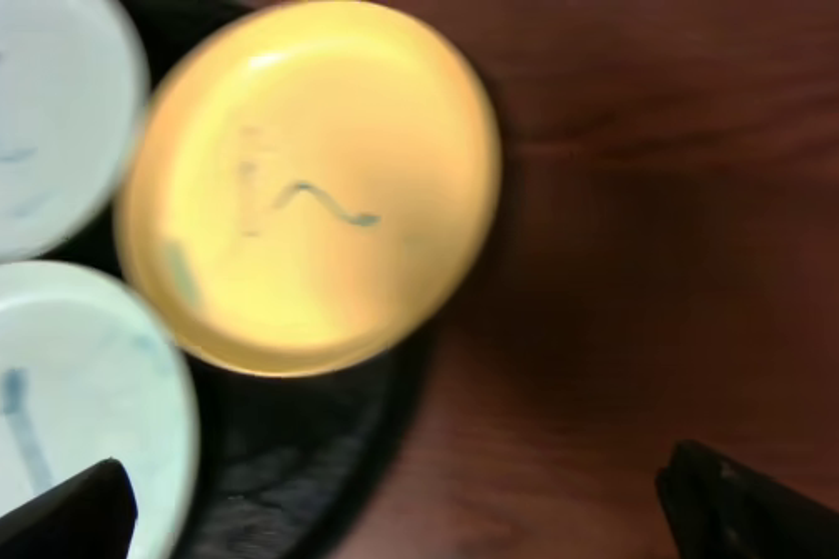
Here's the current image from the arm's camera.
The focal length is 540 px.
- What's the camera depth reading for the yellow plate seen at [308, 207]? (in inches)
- 10.2 inches.
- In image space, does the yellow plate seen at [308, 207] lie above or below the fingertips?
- Above.
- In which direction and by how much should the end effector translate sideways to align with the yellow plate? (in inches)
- 1.5 inches to the left.
